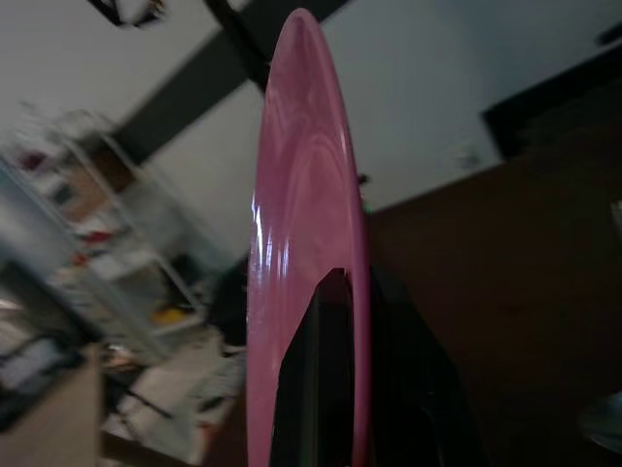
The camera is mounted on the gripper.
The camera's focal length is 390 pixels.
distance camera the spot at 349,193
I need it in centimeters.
About 7.7cm.
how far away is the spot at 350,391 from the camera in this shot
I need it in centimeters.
About 6.6cm.
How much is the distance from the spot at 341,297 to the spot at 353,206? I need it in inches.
About 0.8in.
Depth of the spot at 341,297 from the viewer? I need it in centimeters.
About 8.5cm.
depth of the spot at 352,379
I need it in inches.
About 2.6in.
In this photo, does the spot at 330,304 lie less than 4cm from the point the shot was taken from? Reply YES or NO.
NO.
